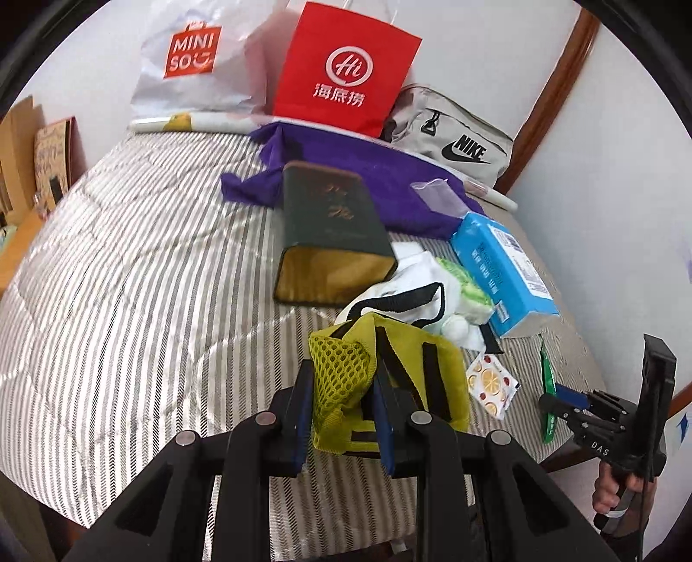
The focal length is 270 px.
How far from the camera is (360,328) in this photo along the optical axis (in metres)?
0.132

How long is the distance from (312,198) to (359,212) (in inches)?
1.44

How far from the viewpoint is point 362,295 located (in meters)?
0.193

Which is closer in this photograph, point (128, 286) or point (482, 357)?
point (128, 286)

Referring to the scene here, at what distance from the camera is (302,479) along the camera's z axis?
13.0 cm

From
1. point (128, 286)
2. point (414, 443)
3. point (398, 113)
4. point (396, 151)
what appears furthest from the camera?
point (398, 113)

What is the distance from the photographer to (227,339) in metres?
0.168

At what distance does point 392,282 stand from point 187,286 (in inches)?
6.07

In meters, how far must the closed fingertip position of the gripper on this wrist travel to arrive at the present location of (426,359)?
0.051

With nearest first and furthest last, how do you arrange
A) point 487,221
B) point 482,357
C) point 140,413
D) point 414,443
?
point 414,443 → point 140,413 → point 482,357 → point 487,221

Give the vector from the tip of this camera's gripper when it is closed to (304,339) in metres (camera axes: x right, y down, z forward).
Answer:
(-0.026, -0.006, 0.057)

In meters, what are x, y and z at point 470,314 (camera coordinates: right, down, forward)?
(0.122, 0.014, 0.231)

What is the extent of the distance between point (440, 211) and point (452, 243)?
0.211 feet

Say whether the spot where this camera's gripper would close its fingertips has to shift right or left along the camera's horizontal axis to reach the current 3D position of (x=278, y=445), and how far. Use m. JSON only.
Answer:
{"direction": "left", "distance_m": 0.019}

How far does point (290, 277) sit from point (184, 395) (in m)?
0.104

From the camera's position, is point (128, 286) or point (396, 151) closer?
point (128, 286)

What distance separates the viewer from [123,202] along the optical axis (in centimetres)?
20.4

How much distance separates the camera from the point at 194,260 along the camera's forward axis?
0.196 metres

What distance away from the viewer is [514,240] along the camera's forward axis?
30.4 centimetres

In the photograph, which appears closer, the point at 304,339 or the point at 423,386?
the point at 423,386

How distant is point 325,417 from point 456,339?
14.1cm

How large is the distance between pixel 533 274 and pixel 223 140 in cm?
48.7

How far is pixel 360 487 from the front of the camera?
0.135m

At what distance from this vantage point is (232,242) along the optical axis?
22.1cm

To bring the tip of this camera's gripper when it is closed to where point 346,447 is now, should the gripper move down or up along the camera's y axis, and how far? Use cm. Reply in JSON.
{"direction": "down", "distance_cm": 3.0}

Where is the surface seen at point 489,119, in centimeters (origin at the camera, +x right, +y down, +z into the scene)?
(43.4, -53.1, 55.5)

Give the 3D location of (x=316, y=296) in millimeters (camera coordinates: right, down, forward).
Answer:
(-19, -2, 198)
